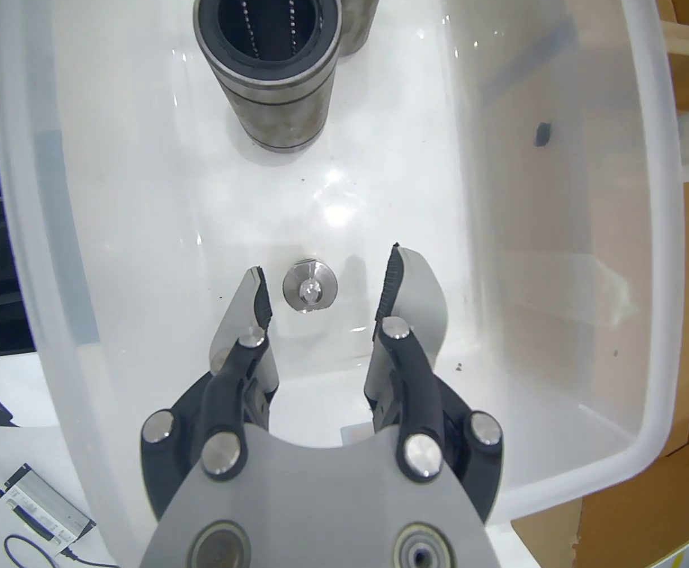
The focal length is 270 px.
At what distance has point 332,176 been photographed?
160 millimetres

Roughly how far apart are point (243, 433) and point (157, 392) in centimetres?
15.0

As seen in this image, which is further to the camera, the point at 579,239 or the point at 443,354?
the point at 443,354

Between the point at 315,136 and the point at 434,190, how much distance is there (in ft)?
0.263

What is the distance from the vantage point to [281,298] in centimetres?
16.8

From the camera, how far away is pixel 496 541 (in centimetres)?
22.2

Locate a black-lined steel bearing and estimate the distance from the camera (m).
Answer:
(274, 96), 0.092 m

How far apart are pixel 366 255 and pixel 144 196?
135mm

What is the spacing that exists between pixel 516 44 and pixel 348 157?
98 millimetres

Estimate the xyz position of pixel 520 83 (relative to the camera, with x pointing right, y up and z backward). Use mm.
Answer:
(84, 95, -119)

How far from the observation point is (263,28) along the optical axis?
0.329ft

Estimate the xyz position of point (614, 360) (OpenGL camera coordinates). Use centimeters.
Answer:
(10.8, -3.1, -10.5)

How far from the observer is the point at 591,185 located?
100mm

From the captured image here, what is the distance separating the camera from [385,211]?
16.7 cm

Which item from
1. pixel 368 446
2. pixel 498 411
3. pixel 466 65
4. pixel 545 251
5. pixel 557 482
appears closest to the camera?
pixel 368 446

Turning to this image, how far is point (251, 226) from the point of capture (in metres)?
0.159

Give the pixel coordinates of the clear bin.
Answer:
(654, 219)

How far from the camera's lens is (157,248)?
15.1 centimetres
